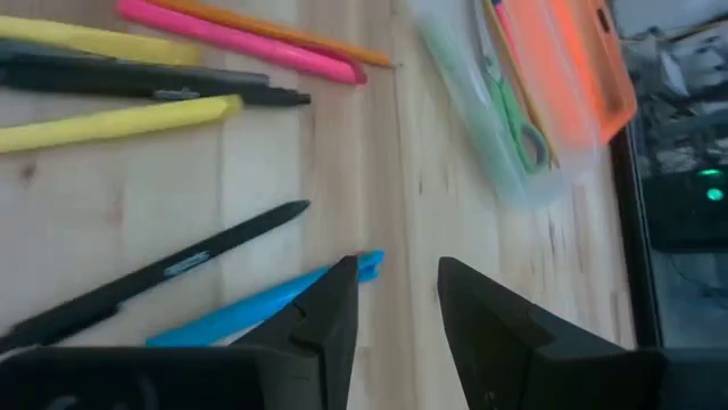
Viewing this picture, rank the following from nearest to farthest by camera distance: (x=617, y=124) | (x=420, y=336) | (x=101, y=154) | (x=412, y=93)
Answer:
(x=101, y=154), (x=420, y=336), (x=412, y=93), (x=617, y=124)

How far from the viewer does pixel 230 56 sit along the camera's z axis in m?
0.206

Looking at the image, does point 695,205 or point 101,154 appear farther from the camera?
point 695,205

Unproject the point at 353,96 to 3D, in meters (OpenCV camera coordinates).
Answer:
(-0.009, -0.074, 0.249)

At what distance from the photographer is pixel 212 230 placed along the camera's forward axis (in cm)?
18.9

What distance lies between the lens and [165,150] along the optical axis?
7.15 inches

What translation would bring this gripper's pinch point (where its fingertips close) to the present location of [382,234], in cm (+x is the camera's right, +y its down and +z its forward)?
(0.0, -0.1, 13.7)

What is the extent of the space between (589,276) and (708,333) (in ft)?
10.995

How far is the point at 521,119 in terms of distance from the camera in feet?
1.071

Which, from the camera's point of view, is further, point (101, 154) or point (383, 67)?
point (383, 67)

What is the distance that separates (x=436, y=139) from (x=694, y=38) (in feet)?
12.622

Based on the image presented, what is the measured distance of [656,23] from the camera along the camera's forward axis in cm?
289.9

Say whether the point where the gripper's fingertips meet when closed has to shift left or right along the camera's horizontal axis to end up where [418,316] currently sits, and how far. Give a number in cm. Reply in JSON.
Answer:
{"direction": "right", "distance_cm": 2.5}

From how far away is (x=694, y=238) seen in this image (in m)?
2.234

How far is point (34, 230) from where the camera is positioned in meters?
0.151

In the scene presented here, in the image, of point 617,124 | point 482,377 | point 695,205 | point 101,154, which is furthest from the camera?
point 695,205

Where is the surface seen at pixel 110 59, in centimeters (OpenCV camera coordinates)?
(-11.6, -6.7, 16.7)

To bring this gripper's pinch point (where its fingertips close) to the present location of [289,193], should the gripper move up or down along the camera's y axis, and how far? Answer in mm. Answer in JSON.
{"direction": "up", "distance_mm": 27}

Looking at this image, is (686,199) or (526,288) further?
(686,199)

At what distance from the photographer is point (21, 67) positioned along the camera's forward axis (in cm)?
14.9

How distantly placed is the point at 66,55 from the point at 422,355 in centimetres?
25.2

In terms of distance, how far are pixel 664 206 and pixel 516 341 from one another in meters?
2.962

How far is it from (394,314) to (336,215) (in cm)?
7.6

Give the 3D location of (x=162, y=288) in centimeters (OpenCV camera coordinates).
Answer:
(-9.6, 3.8, 17.3)

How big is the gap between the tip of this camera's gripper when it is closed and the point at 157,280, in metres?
0.121

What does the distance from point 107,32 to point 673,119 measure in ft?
11.808

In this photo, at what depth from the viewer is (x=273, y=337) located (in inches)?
2.42
